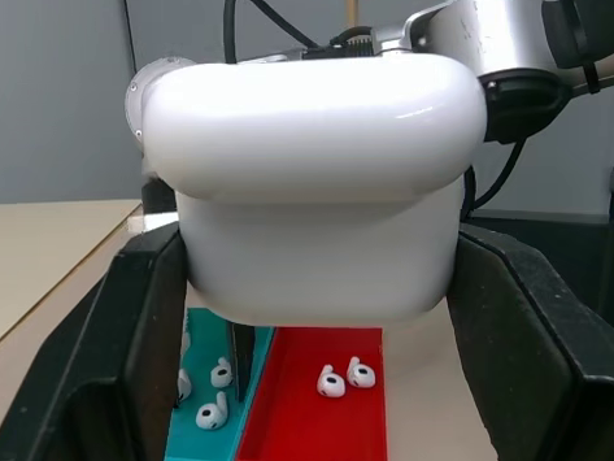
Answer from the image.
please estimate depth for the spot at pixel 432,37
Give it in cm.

28.5

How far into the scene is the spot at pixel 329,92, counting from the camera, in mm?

74

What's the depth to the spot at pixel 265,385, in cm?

31.9

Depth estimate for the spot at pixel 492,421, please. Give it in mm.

78

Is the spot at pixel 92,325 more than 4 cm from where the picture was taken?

Yes

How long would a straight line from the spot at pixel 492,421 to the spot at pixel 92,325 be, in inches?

2.3

